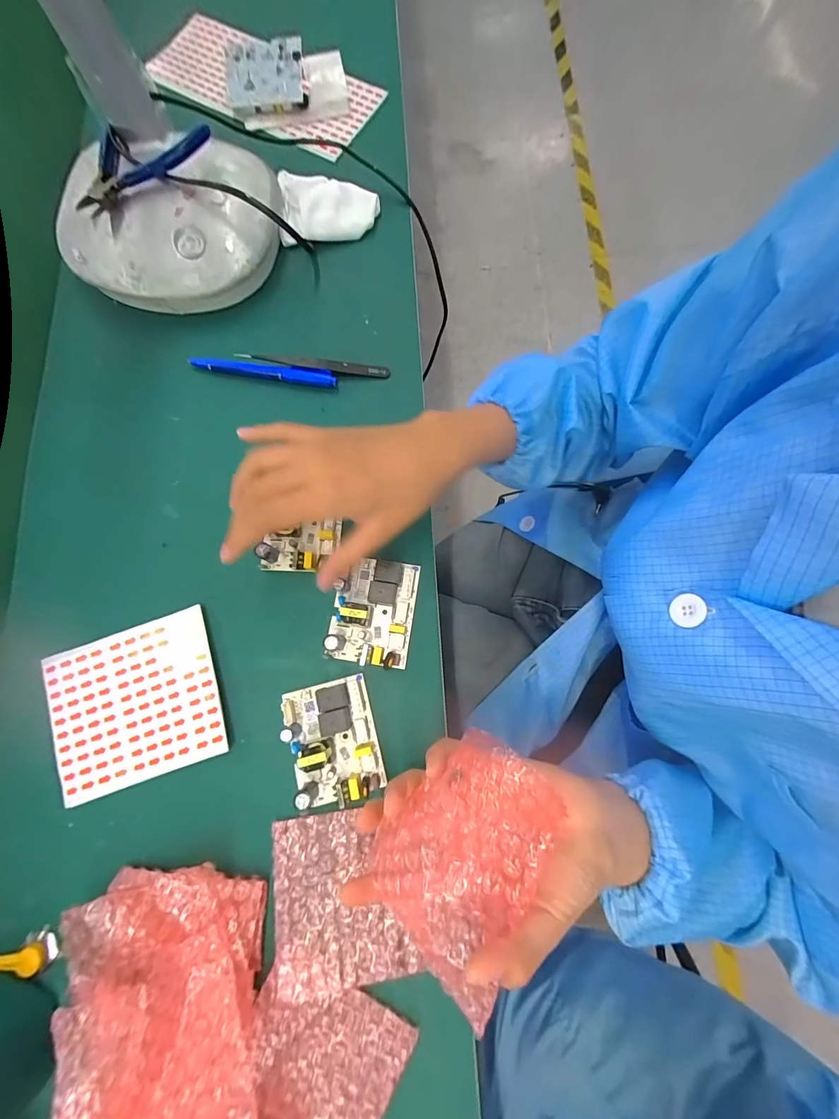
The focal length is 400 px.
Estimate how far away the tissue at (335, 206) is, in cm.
37.8
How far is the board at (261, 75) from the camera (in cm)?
40.4
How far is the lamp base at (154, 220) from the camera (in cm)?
36.2
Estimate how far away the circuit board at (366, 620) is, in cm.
30.2
